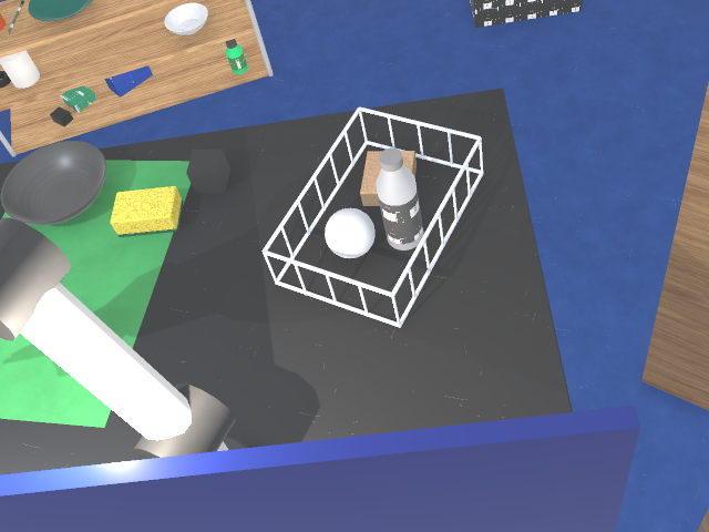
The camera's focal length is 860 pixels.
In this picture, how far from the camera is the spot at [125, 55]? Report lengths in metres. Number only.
2.38
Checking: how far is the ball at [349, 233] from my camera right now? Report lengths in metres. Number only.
1.18
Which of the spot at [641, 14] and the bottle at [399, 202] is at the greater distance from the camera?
spot at [641, 14]
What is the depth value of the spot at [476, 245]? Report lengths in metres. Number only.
1.21
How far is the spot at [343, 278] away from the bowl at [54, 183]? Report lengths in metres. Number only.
0.59
